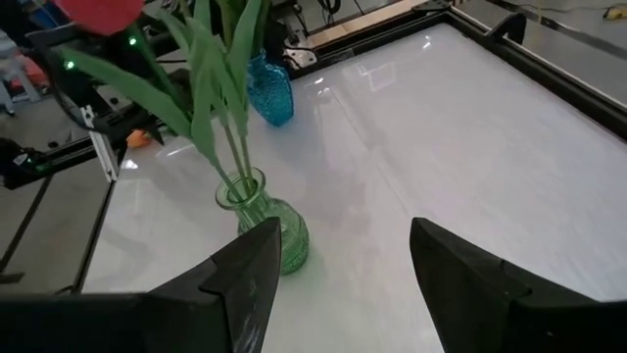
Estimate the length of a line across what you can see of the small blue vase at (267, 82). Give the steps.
Actual size ≈ 12.7 cm
Opposite edges: (261, 52), (277, 126)
Size in pixels = √((277 - 261)² + (126 - 52)²) = 76 px
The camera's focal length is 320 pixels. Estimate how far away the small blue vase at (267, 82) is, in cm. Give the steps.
Distance from the camera = focal length × actual size / size in pixels = 320 × 12.7 / 76 = 53.5 cm
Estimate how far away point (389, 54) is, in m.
0.64
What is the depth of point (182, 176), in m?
0.56
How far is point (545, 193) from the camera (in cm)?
35.3
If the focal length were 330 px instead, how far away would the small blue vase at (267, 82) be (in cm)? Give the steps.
Distance from the camera = focal length × actual size / size in pixels = 330 × 12.7 / 76 = 55.1 cm
